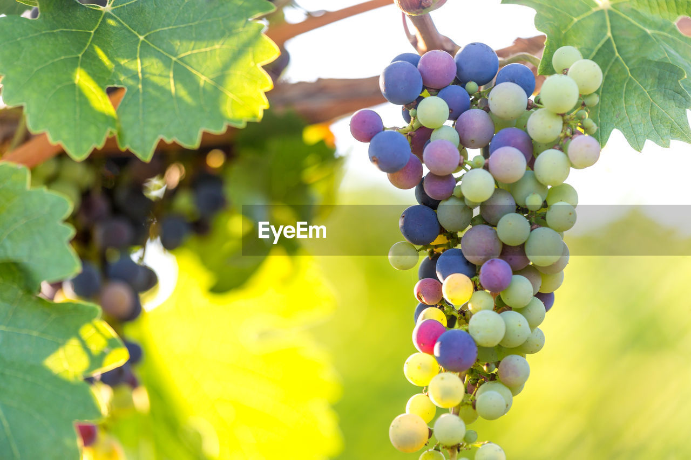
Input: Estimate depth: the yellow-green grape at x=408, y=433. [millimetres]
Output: 223 millimetres
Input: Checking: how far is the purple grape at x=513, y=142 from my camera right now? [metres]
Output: 0.240 metres
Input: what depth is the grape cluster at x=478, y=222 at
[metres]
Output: 0.250 metres
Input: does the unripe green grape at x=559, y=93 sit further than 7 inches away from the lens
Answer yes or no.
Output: yes
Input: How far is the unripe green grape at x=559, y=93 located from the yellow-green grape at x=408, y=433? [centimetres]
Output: 11.6 centimetres
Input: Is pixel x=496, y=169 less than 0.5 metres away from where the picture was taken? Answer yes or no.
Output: yes
